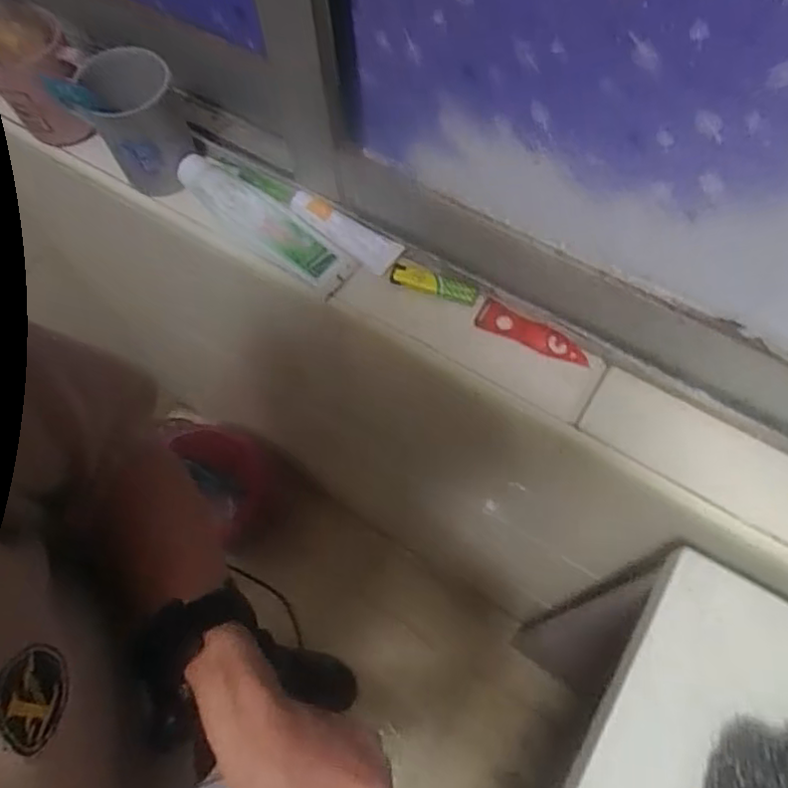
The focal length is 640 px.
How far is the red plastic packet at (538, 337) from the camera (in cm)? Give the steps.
Edge pixels: (478, 311), (589, 366)
Actual span ≈ 10.8 cm
Apparent span = √((589 - 478)² + (366 - 311)²) = 124 px
Depth = focal length · actual span / apparent span = 640 · 10.8 / 124 = 55.7 cm
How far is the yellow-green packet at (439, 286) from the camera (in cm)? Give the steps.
Edge pixels: (391, 269), (478, 297)
Actual span ≈ 8.2 cm
Apparent span = √((478 - 391)² + (297 - 269)²) = 91 px
Depth = focal length · actual span / apparent span = 640 · 8.2 / 91 = 57.7 cm
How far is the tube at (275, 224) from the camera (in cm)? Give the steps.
Edge pixels: (178, 165), (344, 281)
Actual span ≈ 18.7 cm
Apparent span = √((344 - 178)² + (281 - 165)²) = 203 px
Depth = focal length · actual span / apparent span = 640 · 18.7 / 203 = 59.0 cm
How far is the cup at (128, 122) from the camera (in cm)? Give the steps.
Edge pixels: (112, 47), (160, 196)
Actual span ≈ 14.0 cm
Apparent span = √((160 - 112)² + (196 - 47)²) = 157 px
Depth = focal length · actual span / apparent span = 640 · 14.0 / 157 = 57.1 cm
